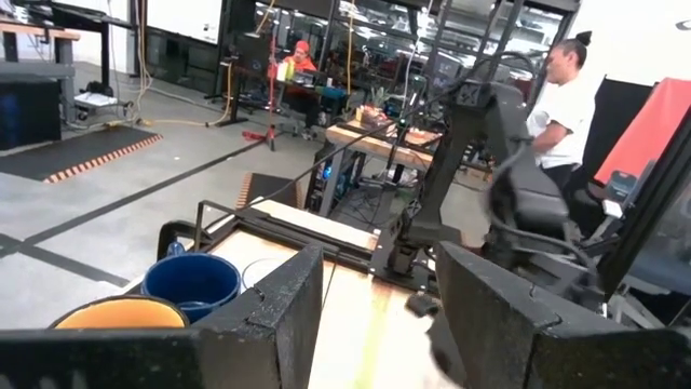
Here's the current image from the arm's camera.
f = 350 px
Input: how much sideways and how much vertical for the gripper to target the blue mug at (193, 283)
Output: Left 21.5 cm, down 20.6 cm.
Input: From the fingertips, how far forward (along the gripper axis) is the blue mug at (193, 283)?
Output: Roughly 29.4 cm.
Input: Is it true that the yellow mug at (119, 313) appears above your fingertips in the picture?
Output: No.
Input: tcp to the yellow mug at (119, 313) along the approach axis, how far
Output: Roughly 18.2 cm.
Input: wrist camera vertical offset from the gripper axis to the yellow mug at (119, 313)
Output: Down 16.7 cm.
